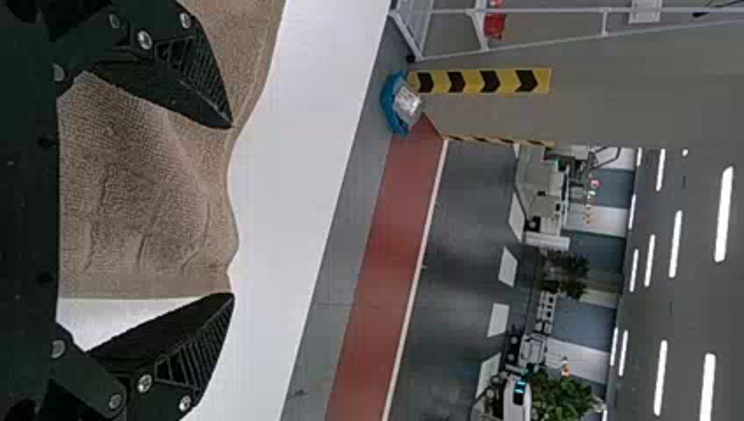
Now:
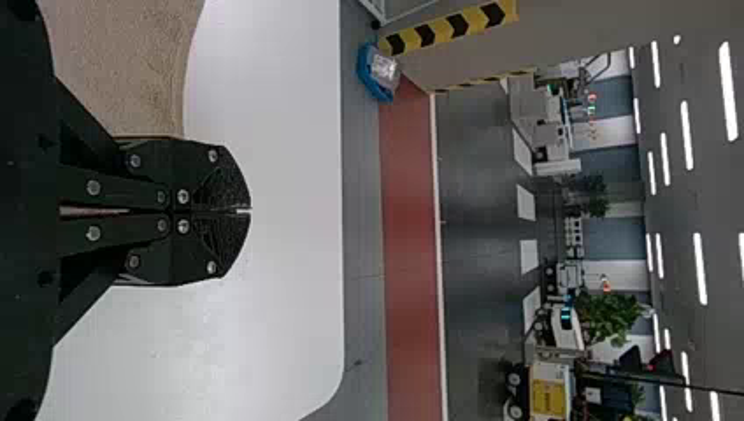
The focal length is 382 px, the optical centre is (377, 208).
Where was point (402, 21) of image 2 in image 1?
[437, 63]
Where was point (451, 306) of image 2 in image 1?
[410, 353]
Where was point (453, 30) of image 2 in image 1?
[484, 85]
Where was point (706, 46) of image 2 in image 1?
[711, 166]
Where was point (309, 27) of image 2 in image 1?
[347, 41]
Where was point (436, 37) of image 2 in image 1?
[465, 87]
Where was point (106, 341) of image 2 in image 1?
out of view
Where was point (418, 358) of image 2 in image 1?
[363, 401]
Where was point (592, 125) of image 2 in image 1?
[588, 209]
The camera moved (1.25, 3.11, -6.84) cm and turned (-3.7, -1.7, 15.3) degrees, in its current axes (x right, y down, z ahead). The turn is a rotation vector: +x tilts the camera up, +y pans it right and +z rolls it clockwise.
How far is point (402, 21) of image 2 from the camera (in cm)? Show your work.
Match in image 1: (437, 63)
Lens distortion: small
Corrected for the turn = (437, 63) rotated by (3.7, 1.7, -15.3) degrees = (405, 21)
Disparity in x = 405 − 402 = 3 px, too small to triangulate
Estimated depth ≈ 218.0 cm
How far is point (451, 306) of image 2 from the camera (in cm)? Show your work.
Match in image 1: (410, 353)
Lens distortion: small
Corrected for the turn = (410, 353) rotated by (3.7, 1.7, -15.3) degrees = (454, 311)
Disparity in y = 311 − 306 = 5 px, too small to triangulate
Estimated depth ≈ 317.6 cm
